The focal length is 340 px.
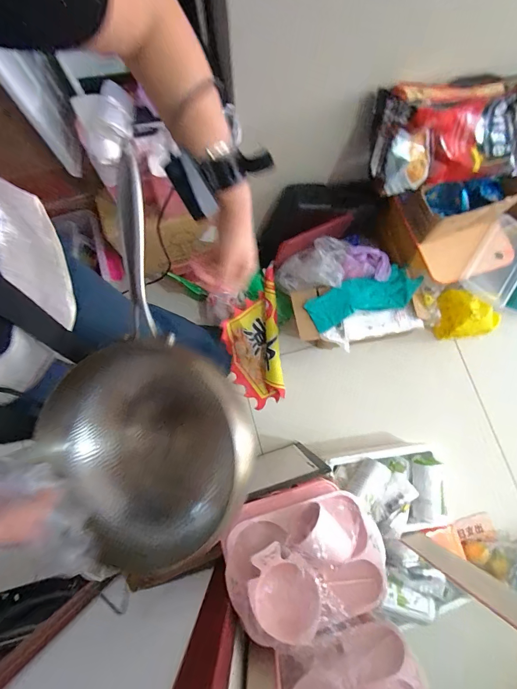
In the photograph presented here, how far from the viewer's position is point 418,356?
1.30 meters

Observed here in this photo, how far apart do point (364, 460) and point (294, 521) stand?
1.374 feet

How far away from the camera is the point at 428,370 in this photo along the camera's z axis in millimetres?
1284

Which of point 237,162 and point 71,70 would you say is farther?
point 71,70

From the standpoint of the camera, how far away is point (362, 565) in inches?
25.24

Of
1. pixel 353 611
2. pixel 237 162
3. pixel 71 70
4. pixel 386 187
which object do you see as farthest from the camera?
pixel 386 187

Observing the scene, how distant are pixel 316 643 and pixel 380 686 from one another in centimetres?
16.5

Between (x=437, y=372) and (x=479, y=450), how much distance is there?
0.959 feet

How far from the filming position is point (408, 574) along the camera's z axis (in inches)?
34.26

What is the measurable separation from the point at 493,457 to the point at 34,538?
4.326 feet

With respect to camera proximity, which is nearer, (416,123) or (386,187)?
(416,123)

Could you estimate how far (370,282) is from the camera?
109.3 centimetres

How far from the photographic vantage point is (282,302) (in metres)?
1.22

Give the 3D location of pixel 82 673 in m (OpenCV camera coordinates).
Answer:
(-0.295, 0.553, 0.577)

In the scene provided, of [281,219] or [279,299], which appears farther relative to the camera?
[279,299]

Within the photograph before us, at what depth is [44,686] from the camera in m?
0.55

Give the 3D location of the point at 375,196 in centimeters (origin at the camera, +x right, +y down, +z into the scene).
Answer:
(35.1, -44.4, 103.3)

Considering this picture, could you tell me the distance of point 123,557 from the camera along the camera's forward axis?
1.251 ft

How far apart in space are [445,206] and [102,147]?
0.96m

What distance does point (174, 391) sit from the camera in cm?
47.7

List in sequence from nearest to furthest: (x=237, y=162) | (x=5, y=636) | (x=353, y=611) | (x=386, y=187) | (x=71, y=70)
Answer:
(x=237, y=162)
(x=353, y=611)
(x=71, y=70)
(x=386, y=187)
(x=5, y=636)

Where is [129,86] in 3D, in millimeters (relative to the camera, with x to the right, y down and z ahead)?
(-286, -573, 764)

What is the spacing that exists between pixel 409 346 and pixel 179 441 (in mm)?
1088
